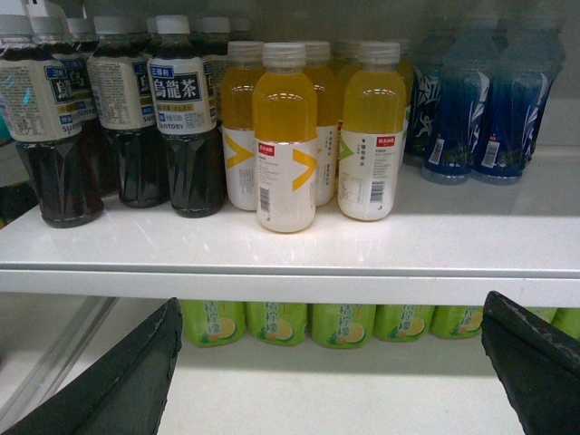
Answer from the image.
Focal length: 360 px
[INFO] yellow drinks position in the image: (285, 136)
